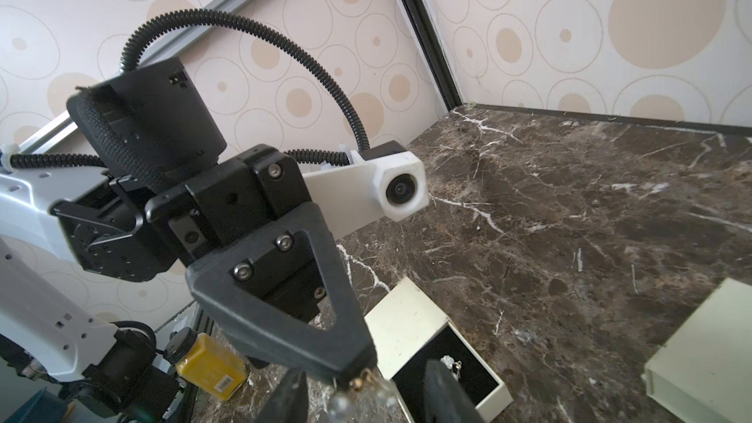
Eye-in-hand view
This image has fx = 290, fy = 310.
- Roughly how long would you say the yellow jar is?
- Approximately 10.9 centimetres
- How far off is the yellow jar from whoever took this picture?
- Approximately 38.5 centimetres
